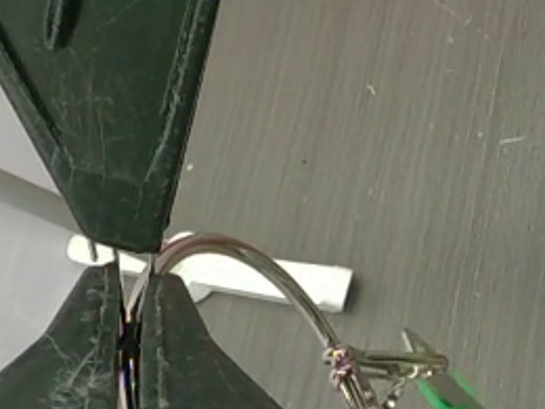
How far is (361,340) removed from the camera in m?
0.600

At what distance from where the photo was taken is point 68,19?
4.85 inches

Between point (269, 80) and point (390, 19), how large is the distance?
0.131m

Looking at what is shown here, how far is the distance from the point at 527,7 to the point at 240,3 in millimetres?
321

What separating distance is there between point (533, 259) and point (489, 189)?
0.059m

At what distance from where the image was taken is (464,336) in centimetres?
54.9

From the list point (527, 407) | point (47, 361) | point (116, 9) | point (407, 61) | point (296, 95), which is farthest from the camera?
point (296, 95)

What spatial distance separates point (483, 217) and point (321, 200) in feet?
0.465

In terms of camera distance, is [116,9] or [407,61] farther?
[407,61]

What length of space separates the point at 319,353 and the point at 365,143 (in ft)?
0.544

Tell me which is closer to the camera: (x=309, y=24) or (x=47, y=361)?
(x=47, y=361)

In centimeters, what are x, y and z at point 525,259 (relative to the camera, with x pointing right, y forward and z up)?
(15.3, 53.8, -3.3)

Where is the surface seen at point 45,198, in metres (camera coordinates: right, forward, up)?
(-0.175, 0.616, 0.005)

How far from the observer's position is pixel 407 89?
0.649 meters

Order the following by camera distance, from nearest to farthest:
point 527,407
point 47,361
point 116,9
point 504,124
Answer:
point 47,361 < point 116,9 < point 527,407 < point 504,124

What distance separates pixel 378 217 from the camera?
62.6 centimetres

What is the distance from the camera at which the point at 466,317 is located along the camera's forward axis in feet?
1.811

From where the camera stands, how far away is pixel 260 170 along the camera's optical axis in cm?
72.8

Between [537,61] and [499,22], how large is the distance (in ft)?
0.161

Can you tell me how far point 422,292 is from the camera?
57.9 cm

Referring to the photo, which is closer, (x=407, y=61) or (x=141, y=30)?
(x=141, y=30)

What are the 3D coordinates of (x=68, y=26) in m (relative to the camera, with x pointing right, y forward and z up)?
(-0.031, 0.123, 0.028)

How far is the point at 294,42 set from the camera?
755mm
